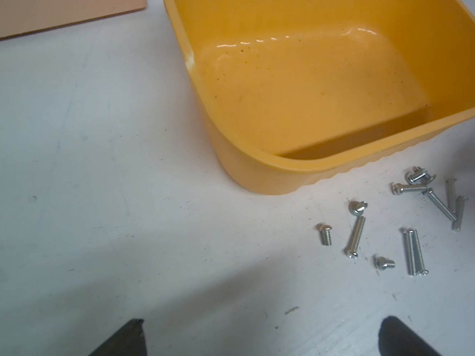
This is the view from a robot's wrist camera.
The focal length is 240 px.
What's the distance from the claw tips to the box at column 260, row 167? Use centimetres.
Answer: 6.6 cm
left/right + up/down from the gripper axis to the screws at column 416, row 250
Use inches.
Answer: 4.6 in to the right and 1.4 in down
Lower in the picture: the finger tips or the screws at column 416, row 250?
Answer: the finger tips
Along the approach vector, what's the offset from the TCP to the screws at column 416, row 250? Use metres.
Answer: 0.086 m
